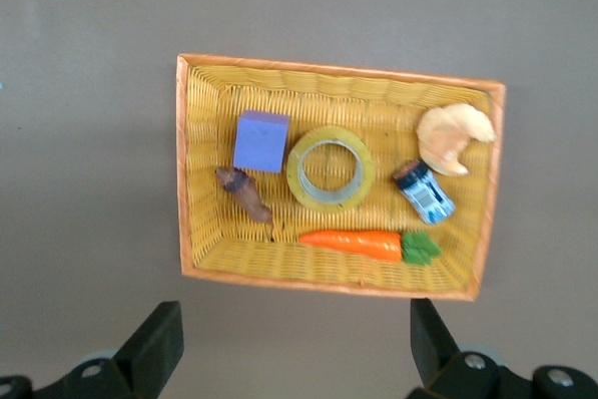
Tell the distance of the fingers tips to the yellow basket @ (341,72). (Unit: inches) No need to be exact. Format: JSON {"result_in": 13}
